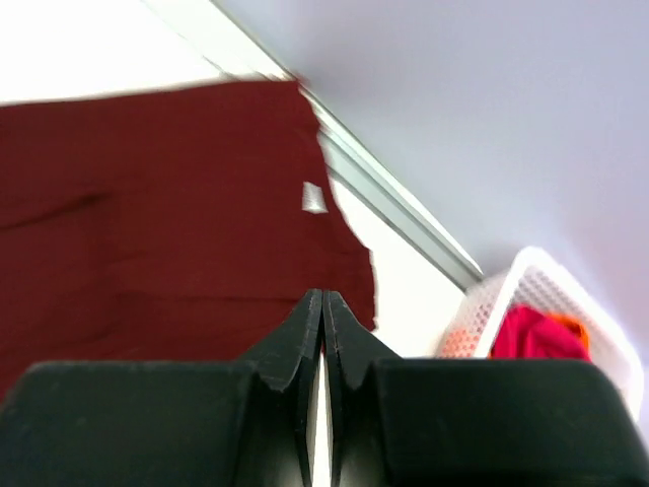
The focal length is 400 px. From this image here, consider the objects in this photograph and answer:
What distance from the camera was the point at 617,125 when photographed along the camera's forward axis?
0.965 feet

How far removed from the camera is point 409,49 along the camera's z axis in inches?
13.32

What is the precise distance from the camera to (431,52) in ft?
1.079

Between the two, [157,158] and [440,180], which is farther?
[440,180]

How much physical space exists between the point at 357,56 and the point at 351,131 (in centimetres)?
10.8

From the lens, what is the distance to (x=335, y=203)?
0.448 metres

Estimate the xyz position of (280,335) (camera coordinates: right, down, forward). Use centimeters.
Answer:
(-1.0, 2.3, 9.8)

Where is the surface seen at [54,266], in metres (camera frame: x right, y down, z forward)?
(-0.212, 0.019, 0.314)

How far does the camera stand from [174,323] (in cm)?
34.1

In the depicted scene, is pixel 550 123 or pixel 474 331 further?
pixel 474 331

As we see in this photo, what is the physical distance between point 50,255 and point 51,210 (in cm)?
3.6

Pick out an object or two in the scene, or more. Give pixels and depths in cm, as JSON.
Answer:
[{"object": "white lattice basket", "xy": [527, 289], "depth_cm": 47.4}]

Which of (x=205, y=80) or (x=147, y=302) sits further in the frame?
(x=205, y=80)

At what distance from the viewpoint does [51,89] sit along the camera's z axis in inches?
13.52

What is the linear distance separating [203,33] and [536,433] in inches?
18.41

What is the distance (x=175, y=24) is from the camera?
40.2cm

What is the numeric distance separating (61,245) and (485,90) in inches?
14.58

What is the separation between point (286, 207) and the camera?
41.1 cm
